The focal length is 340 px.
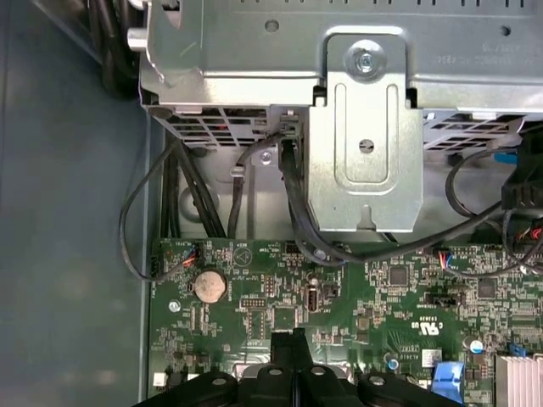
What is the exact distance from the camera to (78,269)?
14.4 centimetres

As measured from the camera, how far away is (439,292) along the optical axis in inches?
8.62

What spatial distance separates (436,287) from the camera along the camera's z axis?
21.9 cm

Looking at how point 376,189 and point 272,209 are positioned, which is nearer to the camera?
point 376,189

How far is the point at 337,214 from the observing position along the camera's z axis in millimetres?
140

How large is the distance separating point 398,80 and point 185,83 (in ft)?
0.297

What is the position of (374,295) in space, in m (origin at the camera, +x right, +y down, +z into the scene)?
(0.068, 0.058, 0.219)

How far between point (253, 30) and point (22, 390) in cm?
16.0

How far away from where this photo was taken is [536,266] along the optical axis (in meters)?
0.218

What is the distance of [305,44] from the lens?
0.143 meters

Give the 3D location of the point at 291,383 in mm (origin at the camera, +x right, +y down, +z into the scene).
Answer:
(6, 52, 99)

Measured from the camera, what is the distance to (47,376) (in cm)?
12.5

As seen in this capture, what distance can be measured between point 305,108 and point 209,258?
0.120m

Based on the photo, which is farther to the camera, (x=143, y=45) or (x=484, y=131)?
(x=484, y=131)

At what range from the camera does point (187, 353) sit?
21.8 centimetres

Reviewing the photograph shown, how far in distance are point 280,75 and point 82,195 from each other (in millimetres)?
101

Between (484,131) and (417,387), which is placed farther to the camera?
(484,131)
